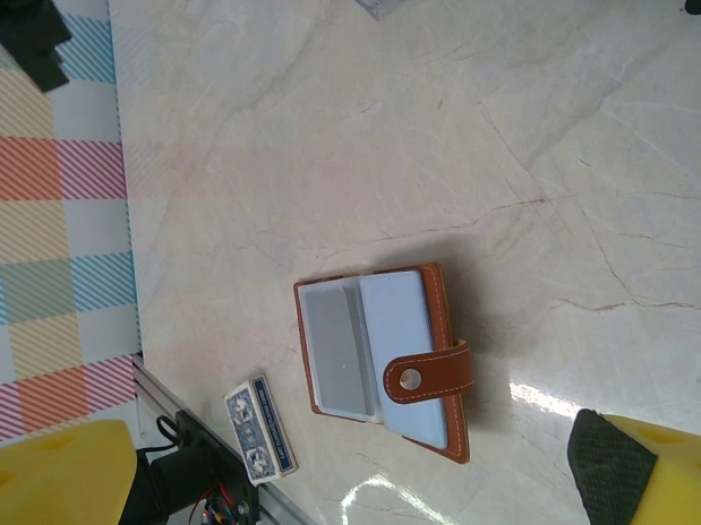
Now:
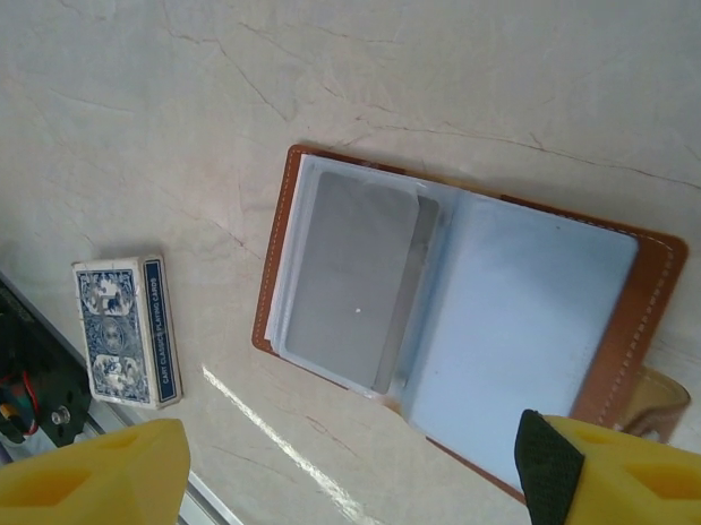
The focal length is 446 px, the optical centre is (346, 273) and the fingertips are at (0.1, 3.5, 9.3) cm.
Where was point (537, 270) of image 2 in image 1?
[394, 306]
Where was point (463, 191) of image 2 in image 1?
[358, 277]
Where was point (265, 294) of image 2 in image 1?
[308, 377]
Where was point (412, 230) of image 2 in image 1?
[348, 308]
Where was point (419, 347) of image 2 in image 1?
[376, 377]
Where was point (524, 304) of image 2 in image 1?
[400, 328]
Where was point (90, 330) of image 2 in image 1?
[239, 436]
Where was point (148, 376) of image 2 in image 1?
[271, 455]
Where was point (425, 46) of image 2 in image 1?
[328, 208]
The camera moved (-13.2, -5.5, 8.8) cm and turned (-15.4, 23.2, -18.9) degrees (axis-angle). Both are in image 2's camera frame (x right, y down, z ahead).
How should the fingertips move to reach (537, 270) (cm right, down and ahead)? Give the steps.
In image 1: (394, 306)
Lens distortion: small
With the camera's turn undone = (394, 306) rotated by (15.4, -23.2, 18.9) degrees = (217, 168)
Parallax in x = 217 - 537 = -320 px
Pixels from centre = 217 - 346 = -129 px
Depth = (focal length * move right - pixels from centre * move ahead) / parallax = (446 * (-13.2) - (-129) * 8.8) / (-320) = (-5887.2 - (-1135.2)) / (-320) = -4752 / (-320) = 14.8 cm
Right of the camera = (x - centre x) * depth / focal length = (537 - 346) * 14.8 / 446 = 6.3 cm
Down from the camera = (y - centre y) * depth / focal length = (270 - 273) * 14.8 / 446 = -0.1 cm
Offset = (right, down, depth) - fingertips = (6.3, -0.1, 14.8) - (0.1, 3.5, 9.3) = (6.2, -3.6, 5.5) cm
Is that point where the fingertips would close? no
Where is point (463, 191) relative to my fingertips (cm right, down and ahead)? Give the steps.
In image 1: (358, 277)
Lens distortion: small
With the camera's turn undone = (358, 277) rotated by (15.4, -23.2, 18.9) degrees = (188, 122)
Parallax in x = 188 - 463 = -275 px
Pixels from centre = 188 - 346 = -158 px
Depth = (focal length * move right - pixels from centre * move ahead) / parallax = (446 * (-13.2) - (-158) * 8.8) / (-275) = (-5887.2 - (-1390.4)) / (-275) = -4496.8 / (-275) = 16.4 cm
Right of the camera = (x - centre x) * depth / focal length = (463 - 346) * 16.4 / 446 = 4.3 cm
Down from the camera = (y - centre y) * depth / focal length = (191 - 273) * 16.4 / 446 = -3.0 cm
Offset = (right, down, depth) - fingertips = (4.3, -3.0, 16.4) - (0.1, 3.5, 9.3) = (4.2, -6.5, 7.1) cm
Is that point where the fingertips would close? no
